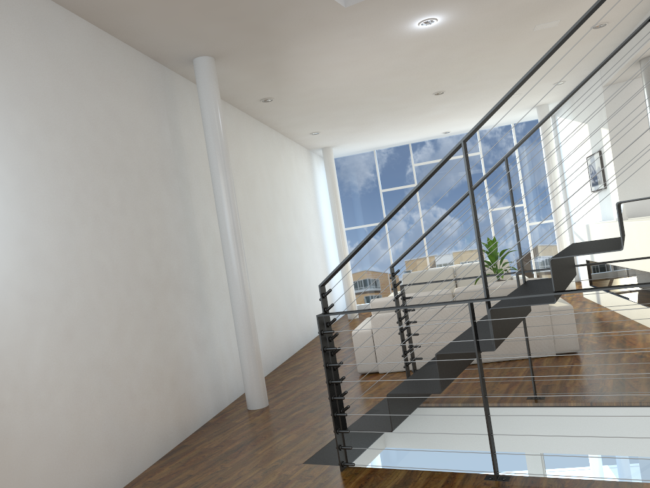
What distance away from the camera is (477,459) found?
8.43 metres

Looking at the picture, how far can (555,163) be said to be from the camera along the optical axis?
7163mm

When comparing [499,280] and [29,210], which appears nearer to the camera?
[29,210]

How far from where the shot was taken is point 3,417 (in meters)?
2.11

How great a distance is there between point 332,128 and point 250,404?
3.81m

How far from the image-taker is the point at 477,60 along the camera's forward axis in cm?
482

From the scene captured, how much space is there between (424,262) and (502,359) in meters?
4.59

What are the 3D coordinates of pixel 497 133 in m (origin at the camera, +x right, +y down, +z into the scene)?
(2.55, -1.85, 8.29)

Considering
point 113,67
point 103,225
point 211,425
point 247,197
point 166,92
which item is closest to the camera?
point 103,225

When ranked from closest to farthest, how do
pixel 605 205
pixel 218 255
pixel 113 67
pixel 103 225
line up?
1. pixel 103 225
2. pixel 113 67
3. pixel 218 255
4. pixel 605 205

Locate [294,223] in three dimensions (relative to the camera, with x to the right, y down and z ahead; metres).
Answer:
(-0.35, -0.40, 6.50)

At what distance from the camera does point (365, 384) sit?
4019 mm

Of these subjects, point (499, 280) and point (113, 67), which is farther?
point (499, 280)

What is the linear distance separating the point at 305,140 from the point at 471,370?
13.4ft

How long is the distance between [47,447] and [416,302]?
2.72 m

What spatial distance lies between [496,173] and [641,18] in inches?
157

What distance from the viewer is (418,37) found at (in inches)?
159

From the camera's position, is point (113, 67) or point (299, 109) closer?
point (113, 67)

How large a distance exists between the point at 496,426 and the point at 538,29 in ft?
9.78

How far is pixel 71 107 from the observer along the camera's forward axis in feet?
9.14

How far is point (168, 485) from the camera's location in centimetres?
267

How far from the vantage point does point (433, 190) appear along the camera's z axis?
8.52 meters

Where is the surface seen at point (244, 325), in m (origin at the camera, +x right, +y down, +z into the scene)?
(-0.55, 0.45, 3.80)
